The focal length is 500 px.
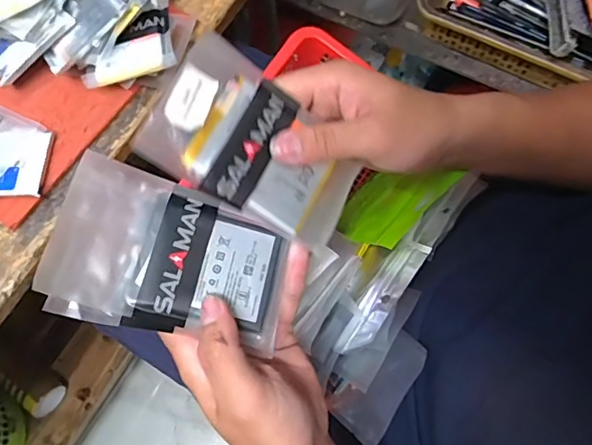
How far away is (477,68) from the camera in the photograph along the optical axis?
65.1 cm

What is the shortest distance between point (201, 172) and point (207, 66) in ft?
0.20

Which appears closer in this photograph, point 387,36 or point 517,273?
point 517,273

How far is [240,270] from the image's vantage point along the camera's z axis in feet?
0.98

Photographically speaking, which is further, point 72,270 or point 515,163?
point 515,163

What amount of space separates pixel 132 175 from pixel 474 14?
489mm

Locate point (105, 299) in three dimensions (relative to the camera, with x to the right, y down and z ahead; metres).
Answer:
(-0.106, 0.043, 0.277)

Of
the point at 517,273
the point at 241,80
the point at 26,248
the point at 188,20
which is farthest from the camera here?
the point at 188,20

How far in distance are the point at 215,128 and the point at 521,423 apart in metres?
0.24

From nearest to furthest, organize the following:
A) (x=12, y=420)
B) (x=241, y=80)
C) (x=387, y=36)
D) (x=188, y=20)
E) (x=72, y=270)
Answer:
(x=72, y=270) < (x=241, y=80) < (x=188, y=20) < (x=387, y=36) < (x=12, y=420)

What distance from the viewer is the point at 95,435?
3.152ft

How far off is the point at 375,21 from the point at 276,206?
0.47 metres

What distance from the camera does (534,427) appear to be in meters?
0.28

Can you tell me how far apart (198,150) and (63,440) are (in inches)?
31.11

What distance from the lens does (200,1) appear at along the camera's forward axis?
490 mm

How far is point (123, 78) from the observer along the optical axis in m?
0.43

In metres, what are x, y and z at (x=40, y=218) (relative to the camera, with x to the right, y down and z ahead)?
(-0.214, -0.004, 0.415)

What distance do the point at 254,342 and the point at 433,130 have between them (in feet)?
0.55

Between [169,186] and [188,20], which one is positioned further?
[188,20]

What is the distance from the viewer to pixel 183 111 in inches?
10.91

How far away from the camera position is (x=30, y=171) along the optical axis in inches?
16.37

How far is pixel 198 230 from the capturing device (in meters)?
0.30

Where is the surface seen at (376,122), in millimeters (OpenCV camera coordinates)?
(47, -59, 293)
